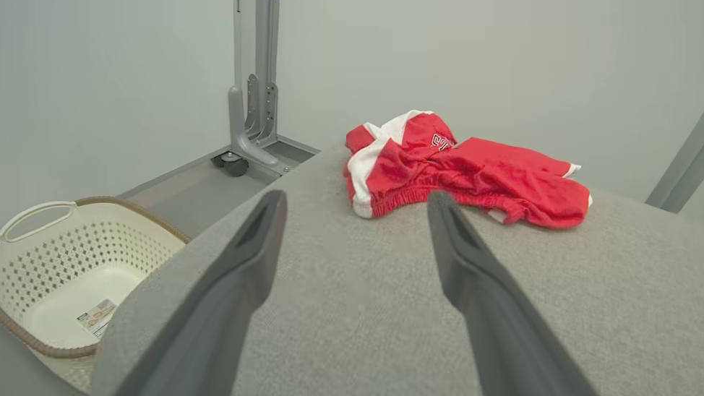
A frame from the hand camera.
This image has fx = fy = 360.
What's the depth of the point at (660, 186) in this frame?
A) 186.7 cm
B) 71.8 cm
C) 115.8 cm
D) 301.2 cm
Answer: B
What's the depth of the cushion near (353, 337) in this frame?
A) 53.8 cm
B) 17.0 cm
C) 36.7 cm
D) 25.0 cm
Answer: D
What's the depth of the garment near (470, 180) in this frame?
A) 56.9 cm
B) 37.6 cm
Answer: B
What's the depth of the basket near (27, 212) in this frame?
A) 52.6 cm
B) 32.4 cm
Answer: A
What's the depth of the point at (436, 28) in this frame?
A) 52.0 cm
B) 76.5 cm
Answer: B
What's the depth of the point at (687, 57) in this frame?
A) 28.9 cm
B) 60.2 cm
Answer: B
